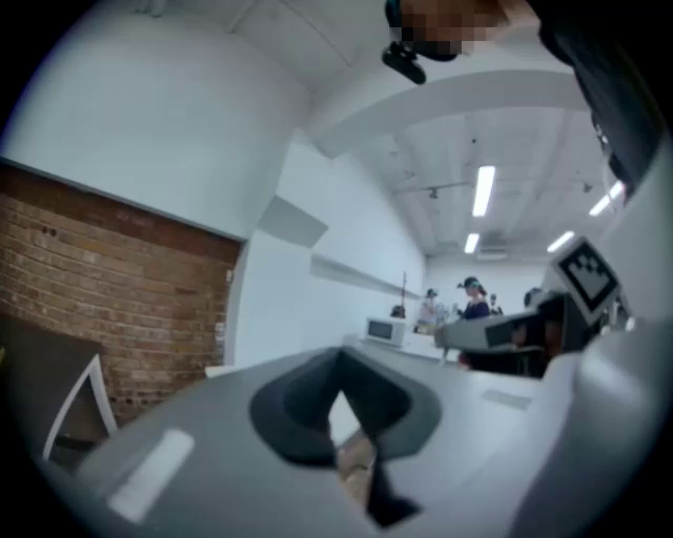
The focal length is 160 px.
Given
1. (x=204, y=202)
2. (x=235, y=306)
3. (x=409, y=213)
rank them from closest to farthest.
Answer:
(x=204, y=202)
(x=235, y=306)
(x=409, y=213)

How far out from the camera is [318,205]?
0.888 m

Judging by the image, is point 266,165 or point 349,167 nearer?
point 266,165

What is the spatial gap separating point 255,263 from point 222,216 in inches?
11.17

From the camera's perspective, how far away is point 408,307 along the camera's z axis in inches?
143.65

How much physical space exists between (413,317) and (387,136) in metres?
4.217

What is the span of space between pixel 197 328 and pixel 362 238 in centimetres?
157.9

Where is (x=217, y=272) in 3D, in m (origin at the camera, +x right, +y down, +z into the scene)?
(-0.659, 0.023, 0.749)

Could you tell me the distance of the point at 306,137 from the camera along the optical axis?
0.811m

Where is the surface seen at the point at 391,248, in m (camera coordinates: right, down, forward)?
(0.852, -0.315, 2.415)

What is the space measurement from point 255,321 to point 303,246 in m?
0.528

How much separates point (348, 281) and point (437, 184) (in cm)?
251.8

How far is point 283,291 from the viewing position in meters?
0.874

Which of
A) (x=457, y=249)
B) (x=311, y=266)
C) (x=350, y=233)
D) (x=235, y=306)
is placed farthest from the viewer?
(x=457, y=249)

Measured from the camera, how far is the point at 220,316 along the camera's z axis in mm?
747

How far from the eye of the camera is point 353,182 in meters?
1.589

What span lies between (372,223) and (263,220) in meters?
1.447

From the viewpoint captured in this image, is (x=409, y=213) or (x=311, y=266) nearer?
(x=311, y=266)

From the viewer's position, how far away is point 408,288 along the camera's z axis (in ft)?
10.644

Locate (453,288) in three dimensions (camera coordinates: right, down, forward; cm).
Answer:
(412.3, 71.2, 489.0)

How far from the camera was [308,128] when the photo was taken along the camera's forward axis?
3.049 feet

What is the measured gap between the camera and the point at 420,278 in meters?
4.433

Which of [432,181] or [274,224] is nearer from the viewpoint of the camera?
[274,224]
